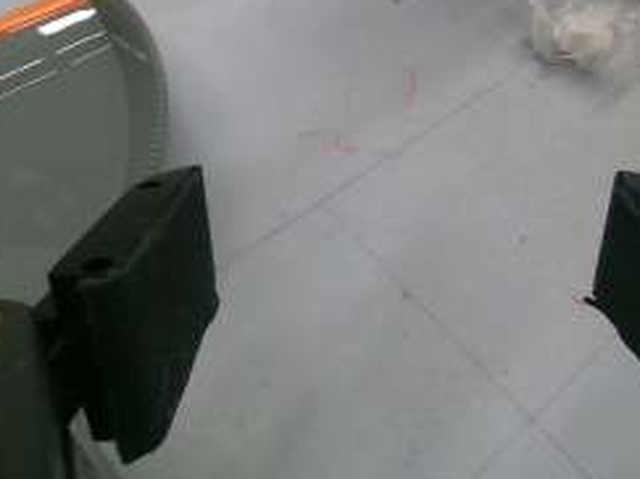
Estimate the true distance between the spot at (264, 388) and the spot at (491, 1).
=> Approx. 18.3 cm.
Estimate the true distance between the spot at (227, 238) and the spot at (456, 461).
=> Approx. 9.6 cm.
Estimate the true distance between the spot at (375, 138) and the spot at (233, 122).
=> Approx. 5.1 cm.
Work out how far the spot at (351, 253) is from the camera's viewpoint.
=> Approx. 18.0 cm.
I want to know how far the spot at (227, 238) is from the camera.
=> Approx. 18.4 cm.
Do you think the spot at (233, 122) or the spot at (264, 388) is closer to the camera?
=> The spot at (264, 388).
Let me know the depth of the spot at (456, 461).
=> Approx. 14.7 cm.
